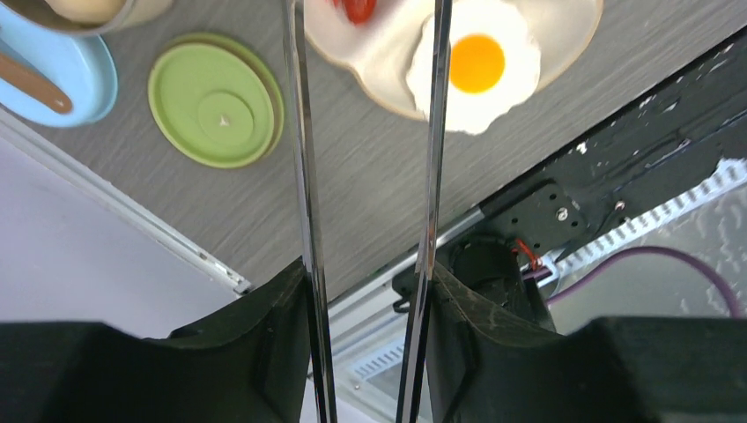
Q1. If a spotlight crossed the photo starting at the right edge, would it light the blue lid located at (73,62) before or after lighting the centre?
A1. After

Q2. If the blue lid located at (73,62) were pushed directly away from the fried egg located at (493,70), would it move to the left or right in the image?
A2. Left

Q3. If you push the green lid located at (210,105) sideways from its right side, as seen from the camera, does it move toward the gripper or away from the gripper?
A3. Away from the gripper

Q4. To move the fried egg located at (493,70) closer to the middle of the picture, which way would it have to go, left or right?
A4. Left

